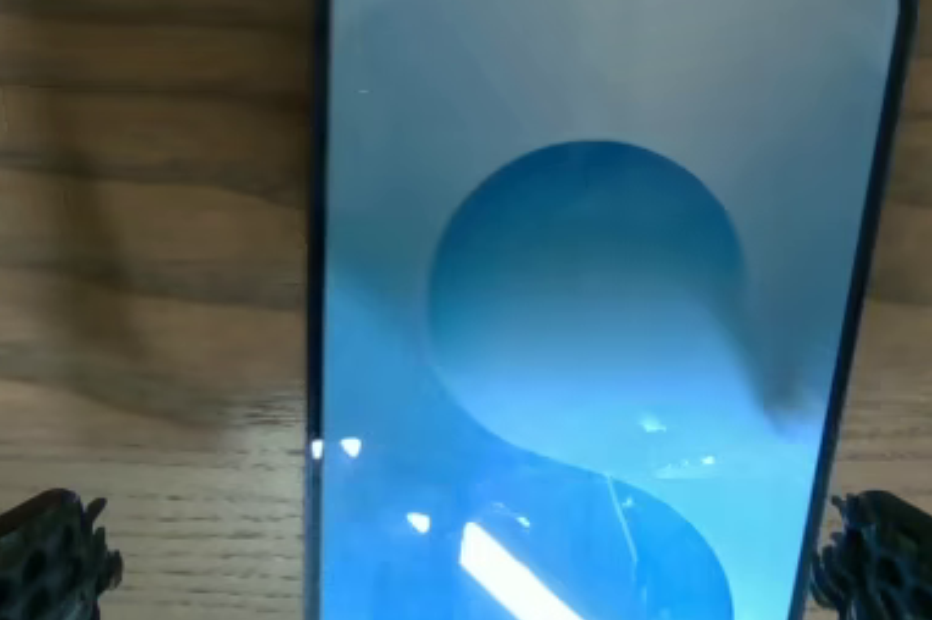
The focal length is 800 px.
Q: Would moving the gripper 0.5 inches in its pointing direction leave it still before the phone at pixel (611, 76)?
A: Yes
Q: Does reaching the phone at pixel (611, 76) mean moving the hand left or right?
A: right
